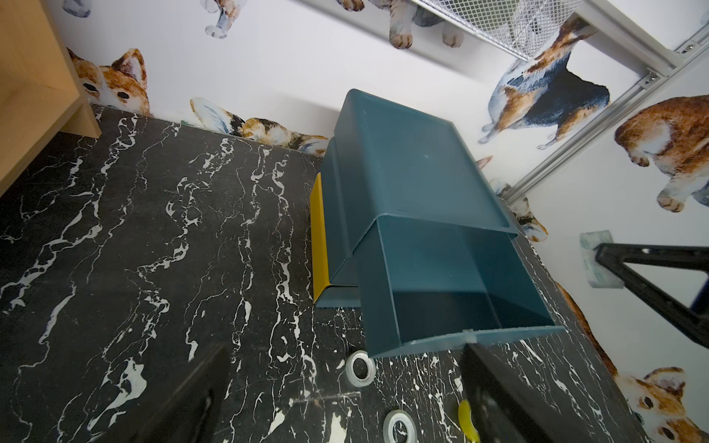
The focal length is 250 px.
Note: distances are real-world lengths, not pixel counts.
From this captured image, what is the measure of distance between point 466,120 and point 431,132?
0.317 m

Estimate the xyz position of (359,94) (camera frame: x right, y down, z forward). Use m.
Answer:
(0.017, -0.155, 0.336)

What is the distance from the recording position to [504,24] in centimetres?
33.6

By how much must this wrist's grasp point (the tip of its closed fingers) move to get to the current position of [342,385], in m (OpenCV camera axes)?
(-0.006, 0.164, 0.241)

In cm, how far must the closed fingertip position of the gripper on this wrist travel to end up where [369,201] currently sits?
16.5

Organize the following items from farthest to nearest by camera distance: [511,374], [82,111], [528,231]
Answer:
1. [528,231]
2. [82,111]
3. [511,374]

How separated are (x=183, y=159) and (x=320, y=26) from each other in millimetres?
322

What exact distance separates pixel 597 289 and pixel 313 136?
0.787 metres

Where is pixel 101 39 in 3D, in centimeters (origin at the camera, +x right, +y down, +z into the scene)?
(-39.6, -26.7, 39.9)

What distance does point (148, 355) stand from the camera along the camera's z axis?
0.922ft

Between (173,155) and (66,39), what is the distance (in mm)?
217

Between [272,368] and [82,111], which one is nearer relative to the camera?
[272,368]

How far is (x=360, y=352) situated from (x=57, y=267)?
39.0 centimetres

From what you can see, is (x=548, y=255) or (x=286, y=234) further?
(x=548, y=255)

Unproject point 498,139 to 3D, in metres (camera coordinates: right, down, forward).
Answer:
(0.403, -0.192, 0.658)

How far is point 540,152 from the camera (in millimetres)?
711

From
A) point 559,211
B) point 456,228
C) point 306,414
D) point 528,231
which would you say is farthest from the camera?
point 528,231

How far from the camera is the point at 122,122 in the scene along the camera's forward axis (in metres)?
0.441

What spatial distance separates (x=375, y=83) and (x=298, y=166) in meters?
0.226

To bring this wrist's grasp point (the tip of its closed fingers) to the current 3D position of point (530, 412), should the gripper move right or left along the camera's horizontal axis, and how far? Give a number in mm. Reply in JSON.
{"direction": "right", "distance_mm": 49}

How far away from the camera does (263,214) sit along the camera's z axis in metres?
0.440

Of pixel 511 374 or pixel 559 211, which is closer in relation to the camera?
pixel 511 374

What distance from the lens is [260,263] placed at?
389 mm

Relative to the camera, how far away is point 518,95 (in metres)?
0.567

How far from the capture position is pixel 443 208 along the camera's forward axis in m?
0.262

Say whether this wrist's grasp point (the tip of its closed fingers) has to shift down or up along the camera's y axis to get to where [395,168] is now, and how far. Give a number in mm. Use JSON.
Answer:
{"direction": "up", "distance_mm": 99}

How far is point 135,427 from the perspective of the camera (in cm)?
5.9
